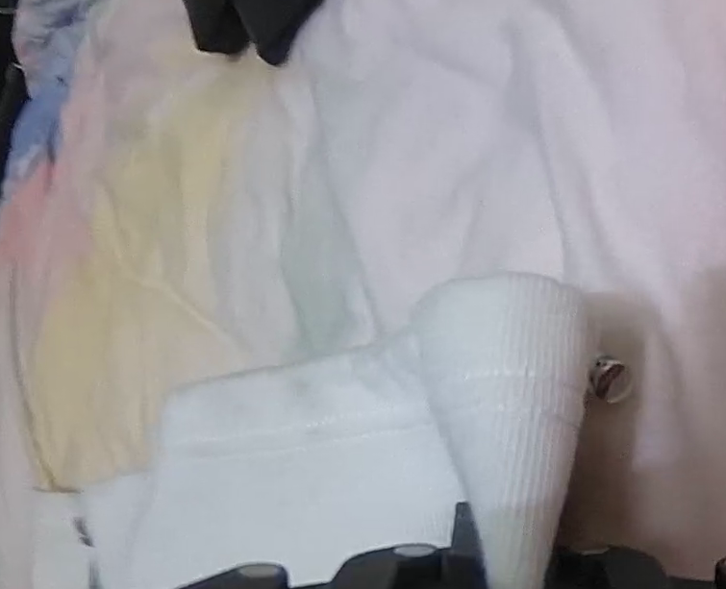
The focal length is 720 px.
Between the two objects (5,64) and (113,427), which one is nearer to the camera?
(113,427)

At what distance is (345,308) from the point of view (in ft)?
0.828

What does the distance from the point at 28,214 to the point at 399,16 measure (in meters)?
0.533

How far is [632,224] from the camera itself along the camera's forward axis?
164 millimetres

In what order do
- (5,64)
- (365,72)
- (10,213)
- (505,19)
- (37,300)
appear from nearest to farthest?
(505,19), (365,72), (37,300), (10,213), (5,64)

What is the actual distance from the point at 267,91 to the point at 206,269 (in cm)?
9.0

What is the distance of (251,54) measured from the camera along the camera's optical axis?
37.2 centimetres

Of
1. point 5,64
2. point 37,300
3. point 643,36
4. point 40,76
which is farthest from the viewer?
point 5,64

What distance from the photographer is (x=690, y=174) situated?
153 millimetres

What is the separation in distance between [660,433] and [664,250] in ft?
0.139

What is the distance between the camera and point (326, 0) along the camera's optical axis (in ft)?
1.044

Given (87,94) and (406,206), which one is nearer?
(406,206)

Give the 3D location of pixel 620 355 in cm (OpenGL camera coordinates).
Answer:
(5.9, -1.4, -15.8)

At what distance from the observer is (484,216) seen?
0.206 metres

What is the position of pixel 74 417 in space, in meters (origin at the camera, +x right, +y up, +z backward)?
(-0.194, -0.077, -0.446)

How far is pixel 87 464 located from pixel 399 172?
290mm

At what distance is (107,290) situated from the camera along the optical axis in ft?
1.468

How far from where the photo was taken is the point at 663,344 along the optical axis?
15.0 centimetres

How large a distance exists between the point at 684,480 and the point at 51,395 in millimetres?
457

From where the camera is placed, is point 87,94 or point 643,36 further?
point 87,94

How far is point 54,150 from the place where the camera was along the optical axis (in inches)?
27.06

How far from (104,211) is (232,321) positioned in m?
0.223

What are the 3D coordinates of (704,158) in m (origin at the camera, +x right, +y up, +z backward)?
(0.078, 0.033, -0.151)
